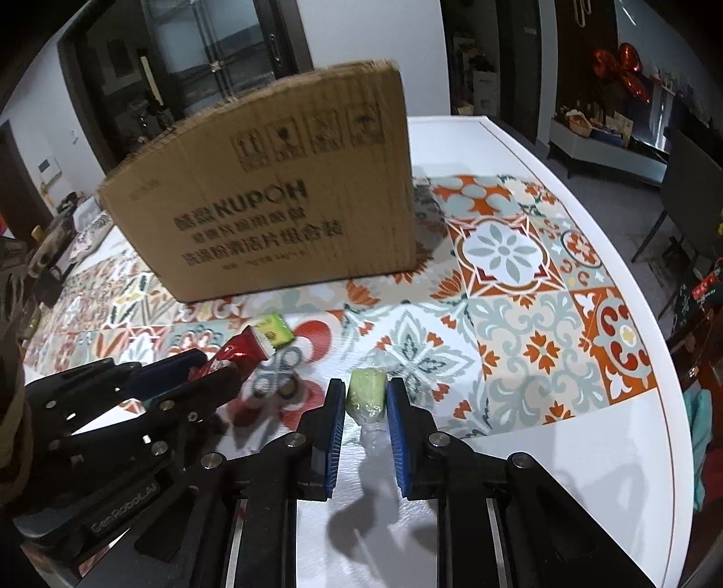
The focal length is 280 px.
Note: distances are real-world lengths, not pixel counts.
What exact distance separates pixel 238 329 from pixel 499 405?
0.203m

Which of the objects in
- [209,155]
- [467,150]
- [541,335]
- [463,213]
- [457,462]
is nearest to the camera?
[457,462]

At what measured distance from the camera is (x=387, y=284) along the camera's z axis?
21.7 cm

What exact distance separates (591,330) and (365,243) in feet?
0.606

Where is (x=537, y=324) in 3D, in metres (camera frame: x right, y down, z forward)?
(0.124, 0.009, 0.174)

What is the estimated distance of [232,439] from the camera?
0.525 feet

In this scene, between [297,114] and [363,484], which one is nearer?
[297,114]

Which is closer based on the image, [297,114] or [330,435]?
[330,435]

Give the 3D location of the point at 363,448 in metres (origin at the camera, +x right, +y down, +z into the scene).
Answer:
(-0.002, 0.080, 0.149)

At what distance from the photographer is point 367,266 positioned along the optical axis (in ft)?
0.692

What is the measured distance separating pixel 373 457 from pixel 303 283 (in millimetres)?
145

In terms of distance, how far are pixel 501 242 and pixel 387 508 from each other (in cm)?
22.6

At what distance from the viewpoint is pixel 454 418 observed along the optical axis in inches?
5.90

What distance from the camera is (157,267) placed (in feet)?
0.639

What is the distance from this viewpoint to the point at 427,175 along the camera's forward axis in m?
0.312

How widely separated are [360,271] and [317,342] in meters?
0.064

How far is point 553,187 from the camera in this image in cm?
26.8

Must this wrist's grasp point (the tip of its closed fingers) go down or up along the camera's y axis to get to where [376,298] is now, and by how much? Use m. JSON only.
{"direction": "up", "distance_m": 0.046}

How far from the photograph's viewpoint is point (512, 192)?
10.69 inches

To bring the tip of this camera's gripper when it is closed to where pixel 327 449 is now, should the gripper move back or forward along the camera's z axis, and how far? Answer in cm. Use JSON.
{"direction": "back", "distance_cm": 5.6}

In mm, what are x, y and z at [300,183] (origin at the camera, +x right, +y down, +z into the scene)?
(-39, -75, 148)

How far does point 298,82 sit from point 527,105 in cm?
303.7

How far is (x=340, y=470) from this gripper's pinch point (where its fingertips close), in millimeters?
59

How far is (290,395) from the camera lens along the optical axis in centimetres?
17.5

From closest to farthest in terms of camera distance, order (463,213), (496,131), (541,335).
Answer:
(541,335)
(463,213)
(496,131)

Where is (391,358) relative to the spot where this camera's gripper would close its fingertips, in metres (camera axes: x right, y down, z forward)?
(0.015, -0.006, 0.051)

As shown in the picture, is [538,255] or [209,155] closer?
[209,155]
